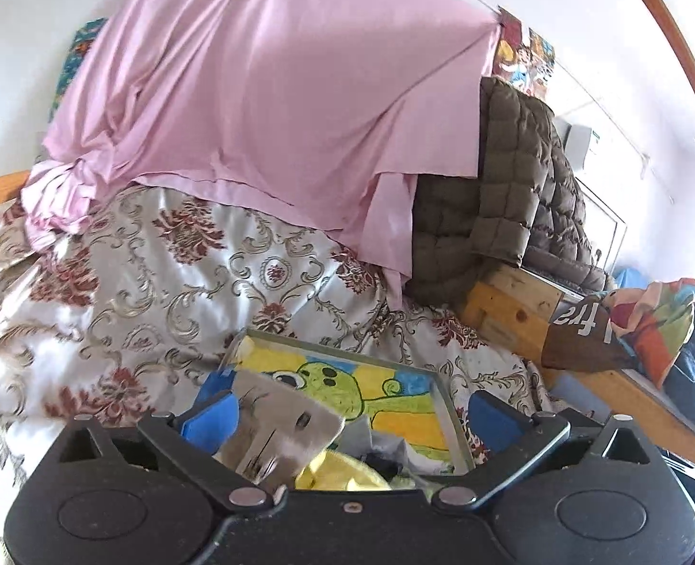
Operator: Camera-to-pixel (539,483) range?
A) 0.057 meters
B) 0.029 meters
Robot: A) 0.057 meters
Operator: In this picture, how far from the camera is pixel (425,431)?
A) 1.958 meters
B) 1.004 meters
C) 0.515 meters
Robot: C) 0.515 meters
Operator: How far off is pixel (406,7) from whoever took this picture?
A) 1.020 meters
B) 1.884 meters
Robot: A) 1.020 meters
